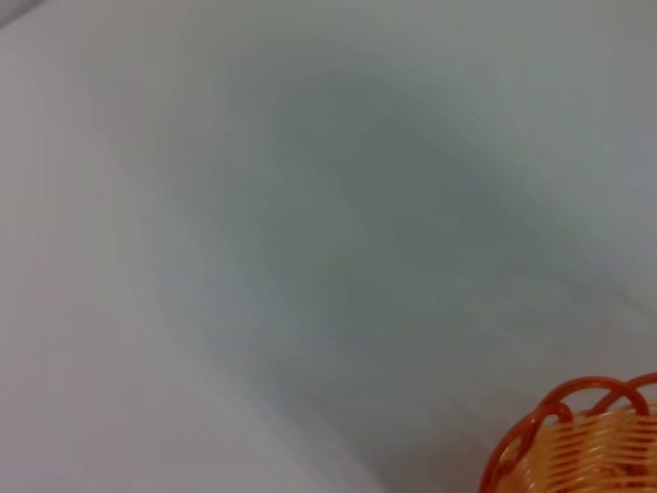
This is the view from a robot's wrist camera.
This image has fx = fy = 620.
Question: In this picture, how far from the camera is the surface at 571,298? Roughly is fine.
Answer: 254 millimeters

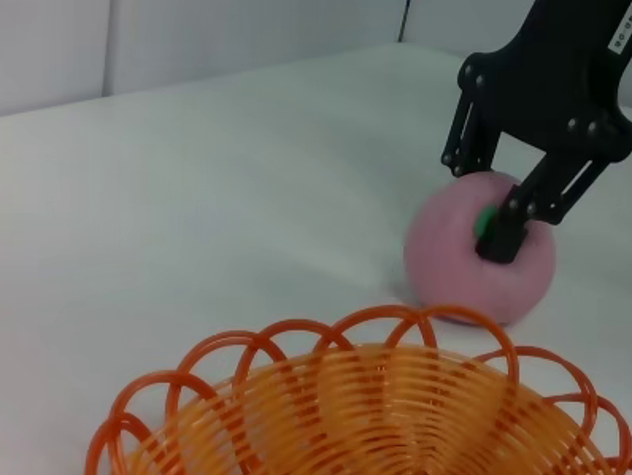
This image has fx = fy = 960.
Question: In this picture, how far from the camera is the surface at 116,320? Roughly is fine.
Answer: 373 millimeters

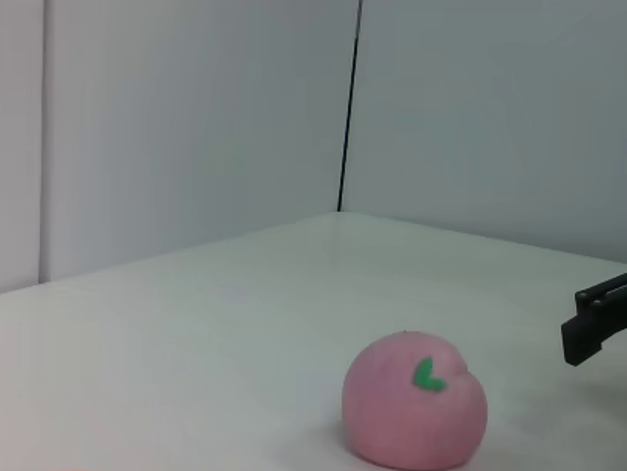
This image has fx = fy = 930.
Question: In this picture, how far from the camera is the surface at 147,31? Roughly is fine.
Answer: 622 millimeters

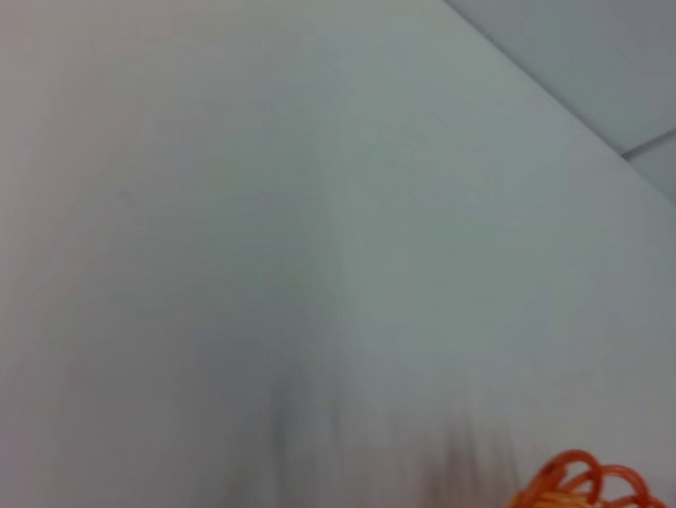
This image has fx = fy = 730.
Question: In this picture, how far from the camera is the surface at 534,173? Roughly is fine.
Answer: 408 millimeters

